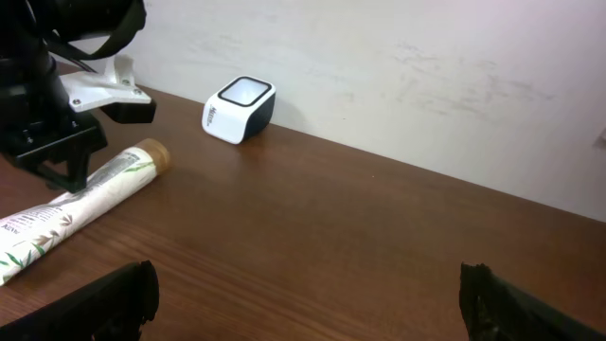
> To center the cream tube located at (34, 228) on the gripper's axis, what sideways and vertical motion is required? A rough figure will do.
left: 234mm, down: 87mm
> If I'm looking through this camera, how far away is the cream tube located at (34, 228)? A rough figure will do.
267mm
